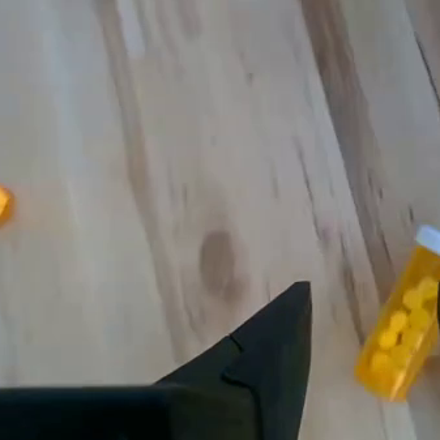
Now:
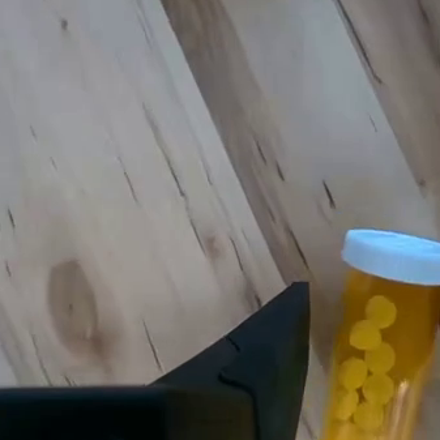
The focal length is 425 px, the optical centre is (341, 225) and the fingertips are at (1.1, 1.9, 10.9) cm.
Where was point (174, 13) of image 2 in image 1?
[327, 84]
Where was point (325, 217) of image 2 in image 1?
[406, 227]
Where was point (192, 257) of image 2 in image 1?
[309, 241]
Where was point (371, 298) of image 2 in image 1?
[424, 277]
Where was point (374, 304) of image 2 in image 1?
[425, 281]
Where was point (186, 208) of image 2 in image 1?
[311, 208]
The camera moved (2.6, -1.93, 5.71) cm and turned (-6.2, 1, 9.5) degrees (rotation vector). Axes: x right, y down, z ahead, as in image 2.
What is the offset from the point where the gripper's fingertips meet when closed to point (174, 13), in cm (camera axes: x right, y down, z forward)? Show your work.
Match in image 1: (327, 84)
Lens distortion: small
Corrected for the turn = (327, 84) rotated by (6.2, -1, -9.5) degrees = (291, 36)
Shift in x = 291 - 174 = 117 px
Pixels from centre = 291 - 341 = -50 px
Depth = (focal length * move right - pixels from centre * move ahead) / shift = (425 * 2.6 - (-50) * 5.71) / 117 = (1105 - (-285.5)) / 117 = 1390.5 / 117 = 11.9 cm
Right of the camera = (x - centre x) * depth / focal length = (174 - 341) * 11.9 / 425 = -4.7 cm
Down from the camera = (y - centre y) * depth / focal length = (13 - 225) * 11.9 / 425 = -5.9 cm
From the fingertips = (right, down, depth) - fingertips = (-4.7, -5.9, 11.9) - (1.1, 1.9, 10.9) = (-5.8, -7.8, 1.0) cm
If I closed now, would that point be between the fingertips? no
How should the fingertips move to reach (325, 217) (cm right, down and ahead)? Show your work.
Match in image 1: (406, 227)
Lens distortion: small
Corrected for the turn = (406, 227) rotated by (6.2, -1, -9.5) degrees = (394, 171)
Shift in x = 394 - 325 = 69 px
Pixels from centre = 394 - 341 = 53 px
Depth = (focal length * move right - pixels from centre * move ahead) / shift = (425 * 2.6 - 53 * 5.71) / 69 = (1105 - 302.63) / 69 = 802.37 / 69 = 11.6 cm
Right of the camera = (x - centre x) * depth / focal length = (325 - 341) * 11.6 / 425 = -0.4 cm
Down from the camera = (y - centre y) * depth / focal length = (217 - 225) * 11.6 / 425 = -0.2 cm
From the fingertips = (right, down, depth) - fingertips = (-0.4, -0.2, 11.6) - (1.1, 1.9, 10.9) = (-1.5, -2.1, 0.7) cm
If I closed now, would that point be between the fingertips? maybe
